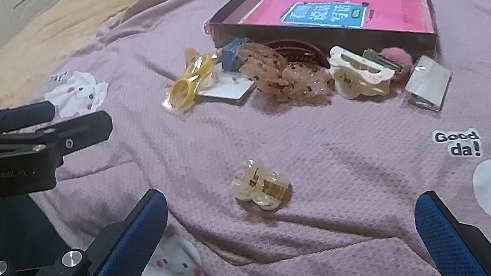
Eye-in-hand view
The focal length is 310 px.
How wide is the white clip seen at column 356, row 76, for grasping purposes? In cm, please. 4.6
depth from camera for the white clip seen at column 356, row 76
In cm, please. 30.1
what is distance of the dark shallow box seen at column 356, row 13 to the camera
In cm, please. 45.2
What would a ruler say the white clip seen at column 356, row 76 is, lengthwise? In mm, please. 67
